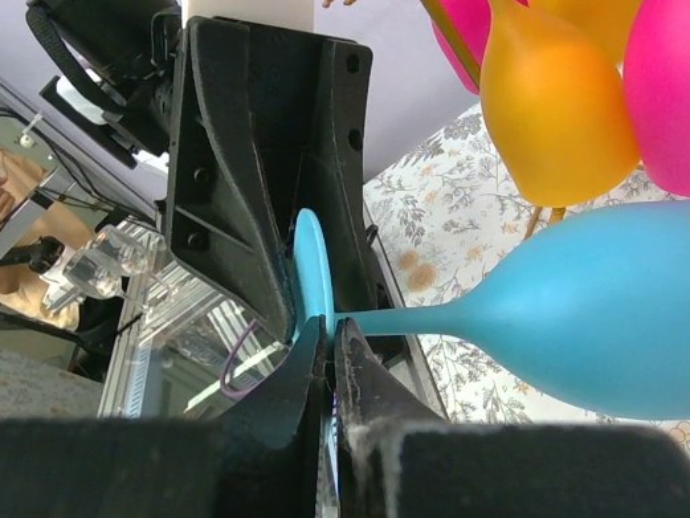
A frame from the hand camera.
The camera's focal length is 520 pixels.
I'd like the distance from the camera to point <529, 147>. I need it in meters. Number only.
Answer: 0.292
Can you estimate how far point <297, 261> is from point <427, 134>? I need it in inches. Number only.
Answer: 28.1
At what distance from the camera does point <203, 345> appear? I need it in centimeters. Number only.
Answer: 81.8
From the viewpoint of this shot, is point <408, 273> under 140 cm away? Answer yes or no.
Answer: yes
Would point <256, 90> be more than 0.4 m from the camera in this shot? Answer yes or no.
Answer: no
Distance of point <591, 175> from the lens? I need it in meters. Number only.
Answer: 0.294
